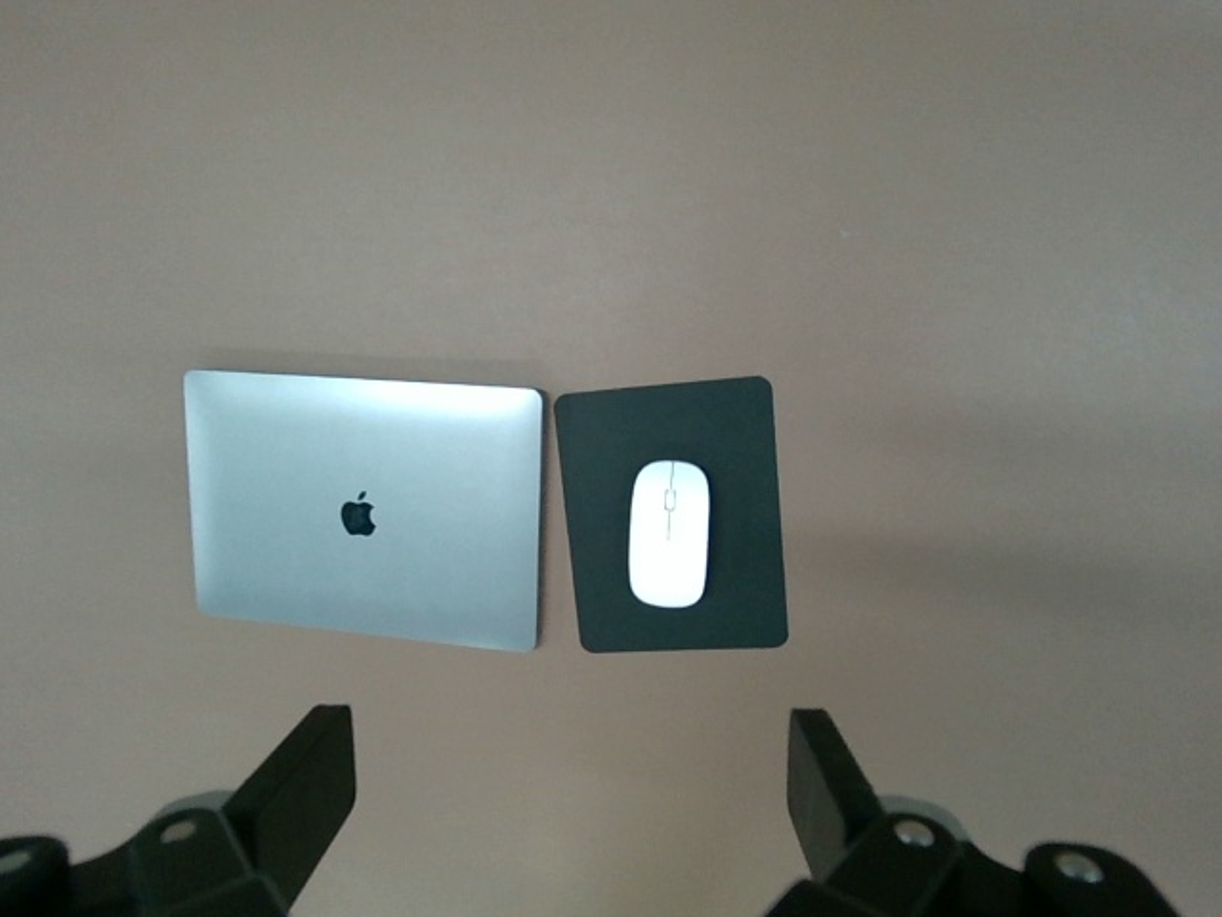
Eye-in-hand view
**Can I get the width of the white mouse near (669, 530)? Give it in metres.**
0.056 metres

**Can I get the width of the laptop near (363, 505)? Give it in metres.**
0.209 metres

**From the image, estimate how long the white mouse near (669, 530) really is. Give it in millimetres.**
110 millimetres

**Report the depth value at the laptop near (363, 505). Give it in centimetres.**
59.7 centimetres

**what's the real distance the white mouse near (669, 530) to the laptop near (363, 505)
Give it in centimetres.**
24.9 centimetres

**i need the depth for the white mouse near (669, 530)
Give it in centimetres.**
54.9 centimetres

